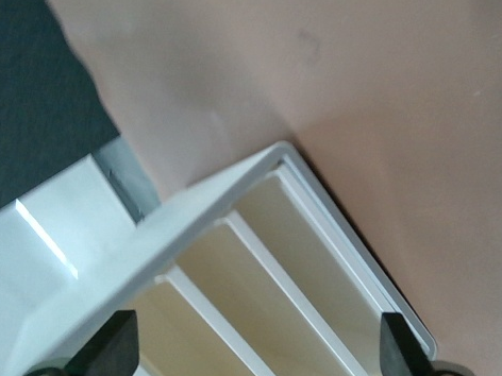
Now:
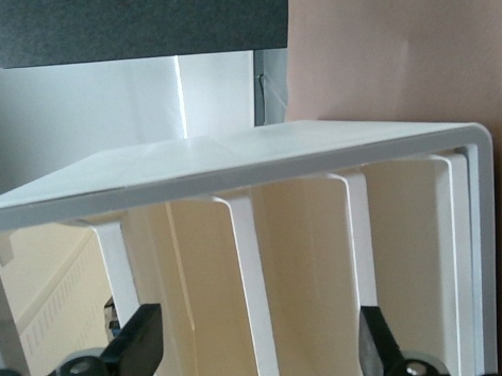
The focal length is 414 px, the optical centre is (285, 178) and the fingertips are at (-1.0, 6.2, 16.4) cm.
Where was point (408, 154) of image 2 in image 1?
[254, 181]
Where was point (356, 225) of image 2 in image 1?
[251, 242]
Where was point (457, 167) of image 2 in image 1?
[285, 172]
